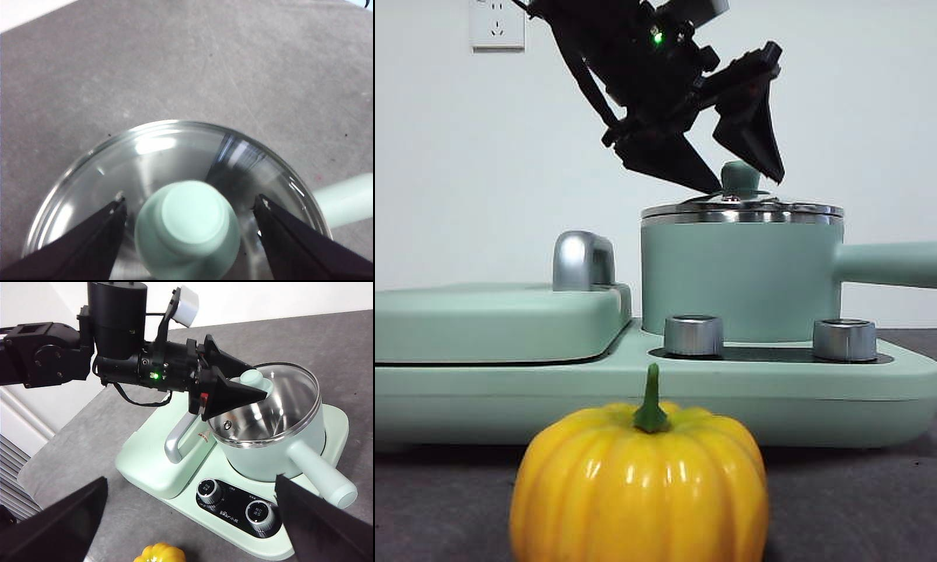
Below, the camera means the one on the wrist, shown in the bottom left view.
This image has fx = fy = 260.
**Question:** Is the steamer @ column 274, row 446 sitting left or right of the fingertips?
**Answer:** right

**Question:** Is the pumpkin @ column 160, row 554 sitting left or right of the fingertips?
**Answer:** left

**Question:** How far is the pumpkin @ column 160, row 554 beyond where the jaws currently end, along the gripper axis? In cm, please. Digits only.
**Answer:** 18

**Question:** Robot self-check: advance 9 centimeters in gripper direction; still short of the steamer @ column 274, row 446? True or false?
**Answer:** true

